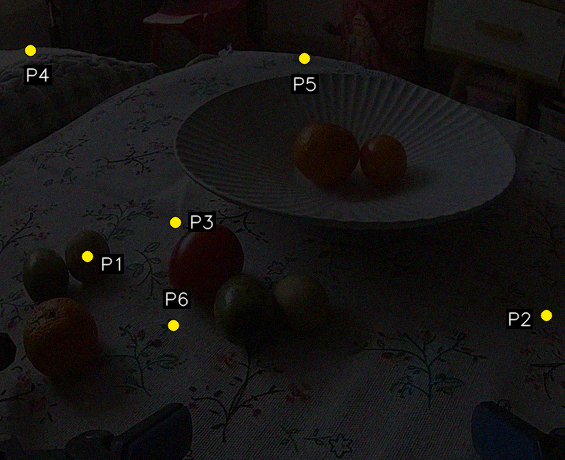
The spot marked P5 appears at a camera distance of 47 cm.
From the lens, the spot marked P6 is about 20 cm away.
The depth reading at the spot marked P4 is 51 cm.
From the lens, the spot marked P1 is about 22 cm away.
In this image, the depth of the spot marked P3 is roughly 26 cm.
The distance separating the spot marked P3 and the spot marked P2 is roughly 21 cm.
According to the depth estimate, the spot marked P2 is 19 cm from the camera.
